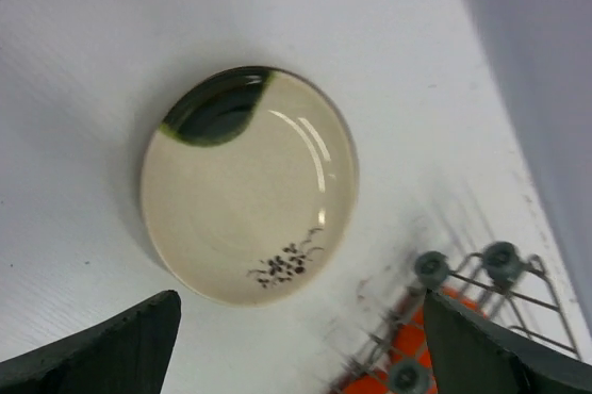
> Give the straight-line distance between the orange bowl at pixel x=366, y=392 and the tool tip.
9.6 inches
> How far is the round beige plate at pixel x=250, y=180 from the end effector fingertips?
6.2 inches
